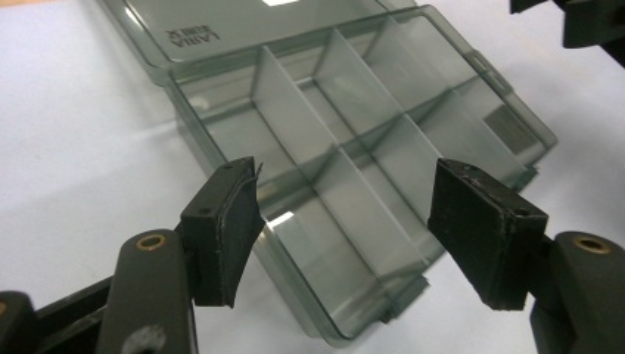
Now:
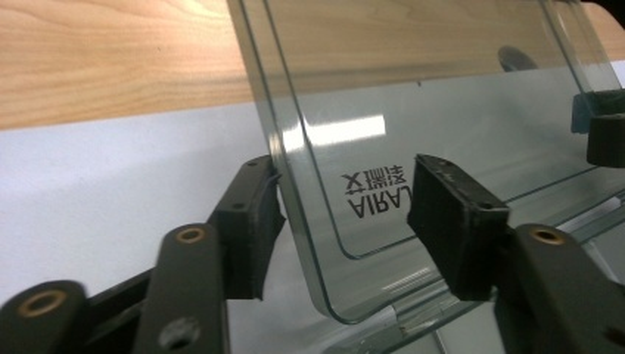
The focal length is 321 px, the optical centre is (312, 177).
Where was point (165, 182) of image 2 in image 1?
[51, 43]
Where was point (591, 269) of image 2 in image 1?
on the gripper
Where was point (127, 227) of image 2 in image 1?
[27, 69]
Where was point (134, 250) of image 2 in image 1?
[36, 81]
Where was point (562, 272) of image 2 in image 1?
on the gripper
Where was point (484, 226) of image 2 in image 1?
on the gripper
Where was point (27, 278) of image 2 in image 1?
out of view
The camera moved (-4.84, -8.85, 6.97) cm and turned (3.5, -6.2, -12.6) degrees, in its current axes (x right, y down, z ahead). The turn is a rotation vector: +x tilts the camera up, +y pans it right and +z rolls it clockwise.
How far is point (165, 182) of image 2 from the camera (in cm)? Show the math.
In image 1: (51, 43)
Lens distortion: small
Without the rotation = (51, 43) rotated by (-3.5, 6.2, 12.6) degrees = (139, 29)
Disparity in y = 29 − 182 = -153 px
Pixels from centre = 29 − 177 = -148 px
Depth = (focal length × move down − pixels from centre × move ahead) / disparity = (321 × (-8.85) − (-148) × 6.97) / (-153) = (-2840.85 − (-1031.56)) / (-153) = -1809.29 / (-153) = 11.8 cm
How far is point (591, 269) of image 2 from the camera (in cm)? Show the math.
In image 1: it moves with the camera, so can't triangulate
Depth ≈ 5.8 cm
